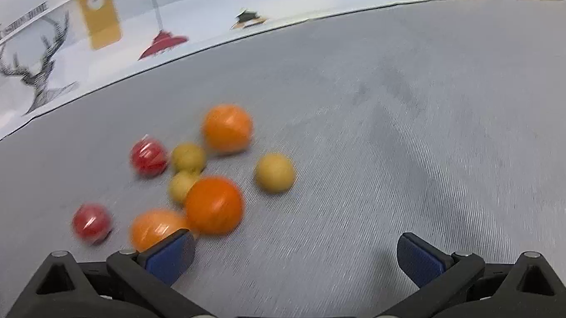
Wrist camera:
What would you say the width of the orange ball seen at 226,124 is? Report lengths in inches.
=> 1.5
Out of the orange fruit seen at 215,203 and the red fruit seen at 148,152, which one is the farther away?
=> red fruit
